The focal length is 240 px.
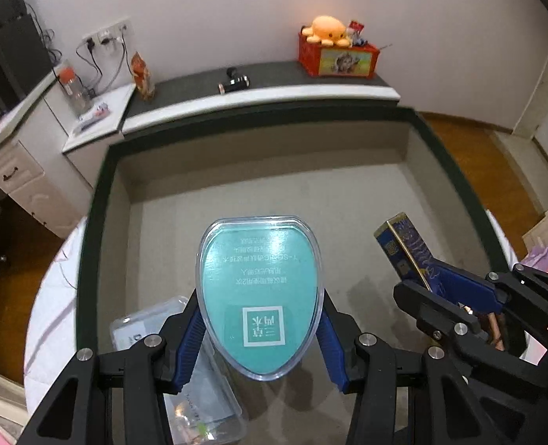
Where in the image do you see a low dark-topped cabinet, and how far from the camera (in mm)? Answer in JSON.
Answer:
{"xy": [263, 78], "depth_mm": 886}

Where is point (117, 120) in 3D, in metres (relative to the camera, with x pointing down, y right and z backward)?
(-0.397, -0.587, -0.724)

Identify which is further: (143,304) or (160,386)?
(143,304)

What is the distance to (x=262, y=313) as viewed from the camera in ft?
0.28

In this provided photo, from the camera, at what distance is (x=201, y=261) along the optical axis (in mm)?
92

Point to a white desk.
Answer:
[0,129]

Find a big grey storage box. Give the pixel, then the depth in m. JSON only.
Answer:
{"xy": [342, 192], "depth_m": 0.200}

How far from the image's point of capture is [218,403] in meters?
0.10

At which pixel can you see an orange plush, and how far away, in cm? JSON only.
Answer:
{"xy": [328, 31], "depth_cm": 73.4}

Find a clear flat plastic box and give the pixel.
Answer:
[208,401]

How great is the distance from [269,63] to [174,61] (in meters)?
0.45

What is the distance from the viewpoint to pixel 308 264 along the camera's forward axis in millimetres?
96

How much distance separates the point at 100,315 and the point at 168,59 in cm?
115.1

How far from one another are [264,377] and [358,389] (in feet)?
0.11

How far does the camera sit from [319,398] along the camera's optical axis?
0.12m

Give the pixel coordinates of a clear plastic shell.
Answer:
(259,295)

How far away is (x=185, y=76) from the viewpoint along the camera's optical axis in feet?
3.04

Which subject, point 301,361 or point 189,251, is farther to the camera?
point 189,251

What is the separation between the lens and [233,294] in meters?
0.09

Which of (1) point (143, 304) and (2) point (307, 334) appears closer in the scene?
(2) point (307, 334)

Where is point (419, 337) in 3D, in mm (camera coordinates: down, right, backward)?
(81, 107, -138)

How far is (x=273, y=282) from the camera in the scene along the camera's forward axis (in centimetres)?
9.1

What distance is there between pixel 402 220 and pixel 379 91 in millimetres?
1034
